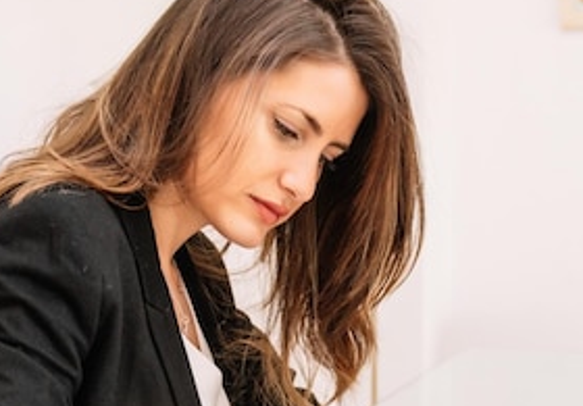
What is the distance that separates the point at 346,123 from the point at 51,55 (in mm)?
662

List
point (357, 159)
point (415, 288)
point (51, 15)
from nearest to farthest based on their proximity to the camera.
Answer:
point (357, 159), point (51, 15), point (415, 288)

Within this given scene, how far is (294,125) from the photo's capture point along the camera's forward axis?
1.22 metres

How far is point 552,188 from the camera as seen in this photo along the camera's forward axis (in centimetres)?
314

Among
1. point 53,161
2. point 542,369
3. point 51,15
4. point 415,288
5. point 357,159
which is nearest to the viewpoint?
point 53,161

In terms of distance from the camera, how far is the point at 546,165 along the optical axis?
315cm

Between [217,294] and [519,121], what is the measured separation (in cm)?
182

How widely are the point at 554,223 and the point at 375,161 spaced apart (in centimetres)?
186

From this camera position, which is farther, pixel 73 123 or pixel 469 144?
pixel 469 144

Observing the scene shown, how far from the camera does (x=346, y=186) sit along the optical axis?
145cm

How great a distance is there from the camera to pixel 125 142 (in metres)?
1.20

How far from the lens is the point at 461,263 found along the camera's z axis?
3265 millimetres

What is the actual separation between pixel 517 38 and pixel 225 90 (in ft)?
6.99

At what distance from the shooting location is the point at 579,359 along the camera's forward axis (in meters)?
2.38

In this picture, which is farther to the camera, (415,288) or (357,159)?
(415,288)

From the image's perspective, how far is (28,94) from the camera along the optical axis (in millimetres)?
1738

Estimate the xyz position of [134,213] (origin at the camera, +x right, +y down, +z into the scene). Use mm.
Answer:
(-151, 11, 1159)

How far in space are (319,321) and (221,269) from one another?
0.14m

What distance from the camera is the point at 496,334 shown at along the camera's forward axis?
3.22m

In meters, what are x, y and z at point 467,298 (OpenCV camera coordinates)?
(0.49, 0.26, 3.26)

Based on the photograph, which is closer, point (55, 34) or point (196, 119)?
point (196, 119)

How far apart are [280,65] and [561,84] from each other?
206 centimetres

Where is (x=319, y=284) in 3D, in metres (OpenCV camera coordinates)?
(0.04, 0.10, 1.50)
